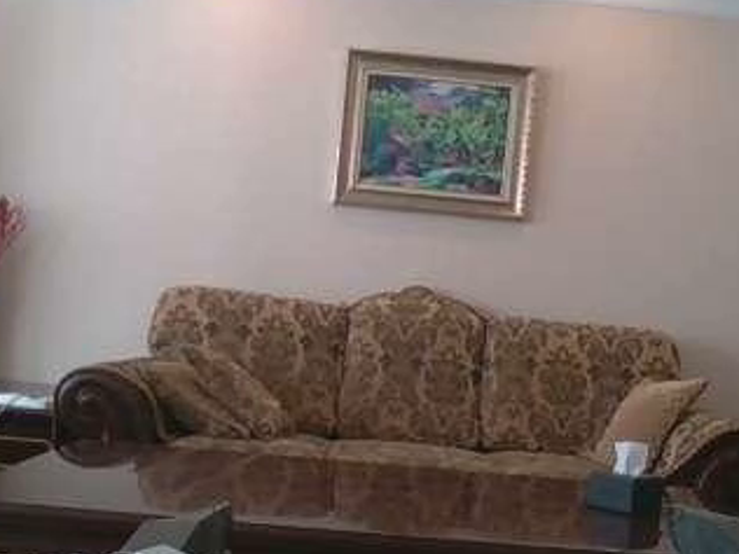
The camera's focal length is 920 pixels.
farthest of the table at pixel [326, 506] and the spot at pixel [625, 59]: The spot at pixel [625, 59]
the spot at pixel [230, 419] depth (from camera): 2.96 m
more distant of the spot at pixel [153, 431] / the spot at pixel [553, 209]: The spot at pixel [553, 209]
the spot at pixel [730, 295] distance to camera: 3.74 m
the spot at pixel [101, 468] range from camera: 2.04 m
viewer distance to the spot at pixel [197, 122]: 3.82 m
